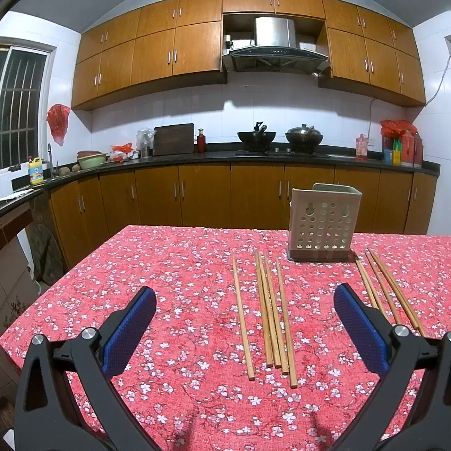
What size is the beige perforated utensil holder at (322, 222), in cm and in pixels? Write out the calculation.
Real span: about 15.9 cm
Edges: (321, 262), (327, 183)
Span in the image = sqrt((327 - 321)^2 + (262 - 183)^2) = 79 px
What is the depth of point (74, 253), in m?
1.205
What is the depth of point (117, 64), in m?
1.283
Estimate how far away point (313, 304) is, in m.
0.292
